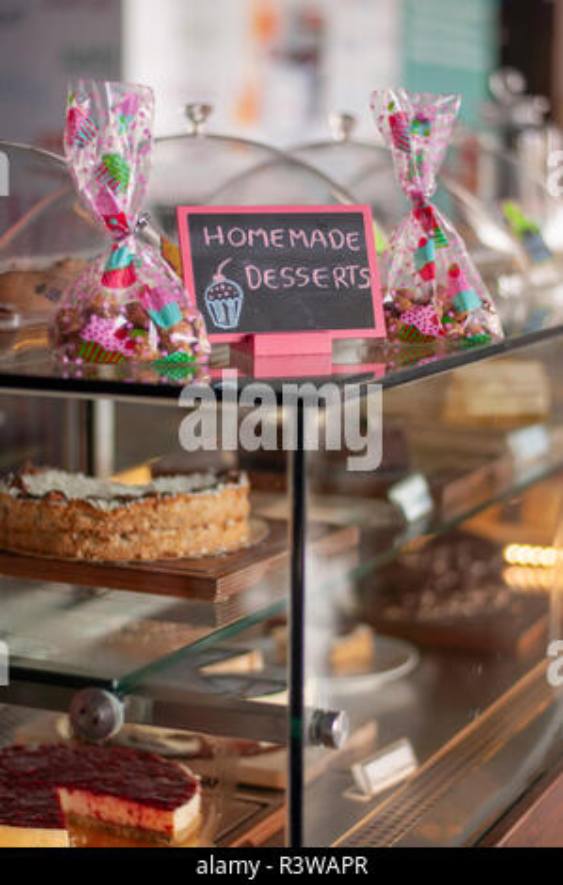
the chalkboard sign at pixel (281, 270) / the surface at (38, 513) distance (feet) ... 1
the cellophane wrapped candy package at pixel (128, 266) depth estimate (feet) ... 5
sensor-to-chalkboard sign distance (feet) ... 5
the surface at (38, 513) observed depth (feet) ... 5
